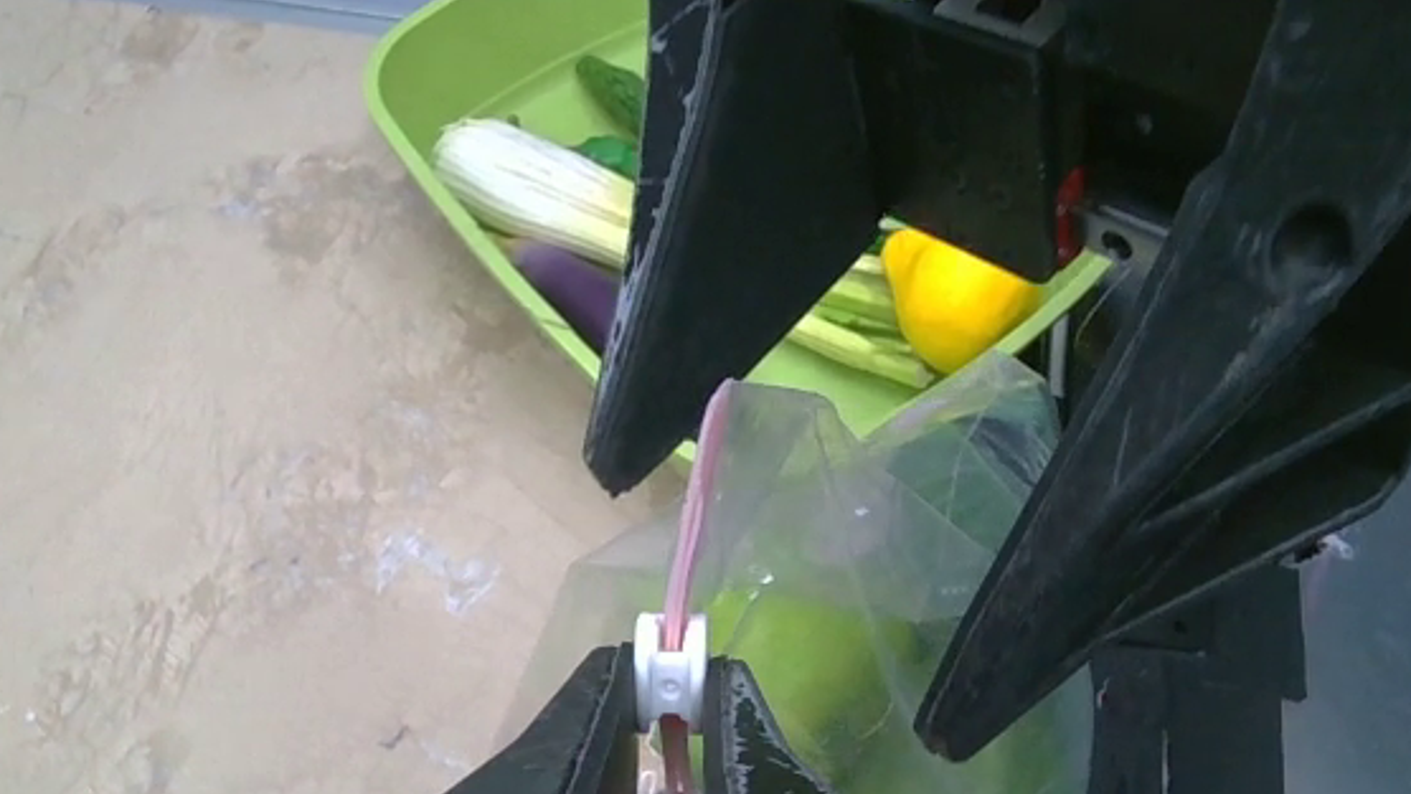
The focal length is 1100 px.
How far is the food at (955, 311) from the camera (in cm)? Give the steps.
Actual size ≈ 6.4 cm
Opposite edges: (886, 277), (1004, 336)
Size in pixels = √((1004 - 886)² + (336 - 277)²) = 132 px
Distance = focal length · actual size / size in pixels = 1100 · 6.4 / 132 = 53.3 cm
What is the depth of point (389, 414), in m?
0.557
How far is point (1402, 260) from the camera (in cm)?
13.1
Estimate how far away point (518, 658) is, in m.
0.497
